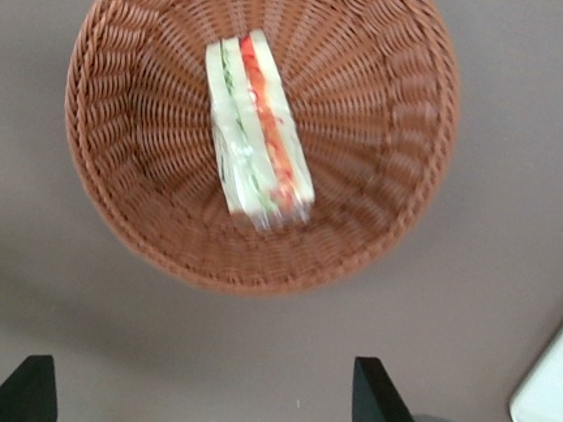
the spot at (392, 420) camera distance = 11.6 centimeters
straight-line distance the spot at (391, 104) to the spot at (541, 297) = 25.0 centimeters
estimated depth of the spot at (52, 100) = 41.6 centimeters
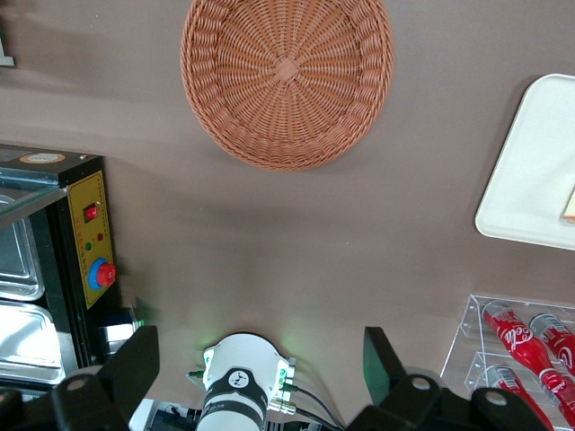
the spot at (445, 315) camera distance = 69.0 centimeters
straight-line distance the spot at (445, 315) to the spot at (145, 321) = 62.6 centimeters
estimated depth of the spot at (349, 115) = 53.1 centimeters
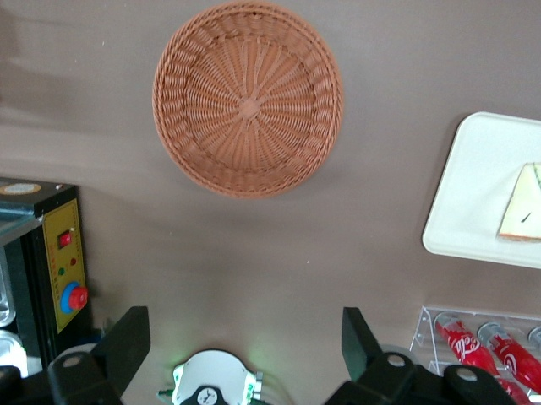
the spot at (338, 233) camera distance = 62.8 centimeters
straight-line distance the spot at (123, 169) to the spot at (297, 86) = 34.3 centimeters
estimated depth of the spot at (109, 155) = 58.7 centimeters
